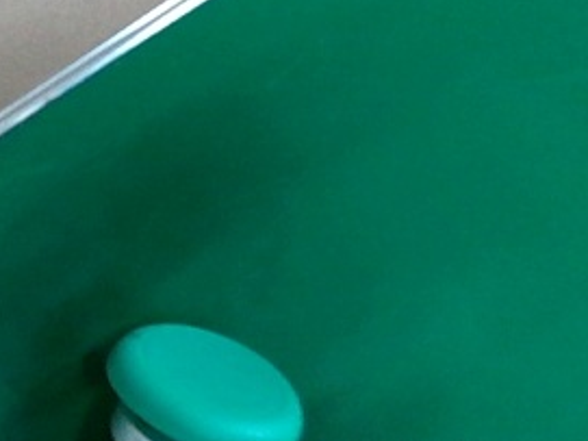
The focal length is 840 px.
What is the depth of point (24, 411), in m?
0.167
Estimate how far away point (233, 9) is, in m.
0.158
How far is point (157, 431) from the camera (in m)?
0.152
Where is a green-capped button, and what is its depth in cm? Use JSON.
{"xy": [209, 394], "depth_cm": 15.3}
